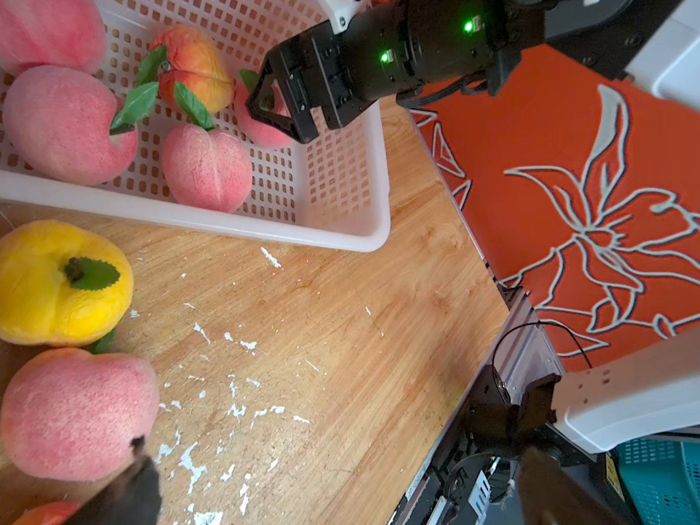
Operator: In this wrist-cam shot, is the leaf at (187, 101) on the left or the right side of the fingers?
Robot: left
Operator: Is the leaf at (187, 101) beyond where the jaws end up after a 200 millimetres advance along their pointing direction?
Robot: yes
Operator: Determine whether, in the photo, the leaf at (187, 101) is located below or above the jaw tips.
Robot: above
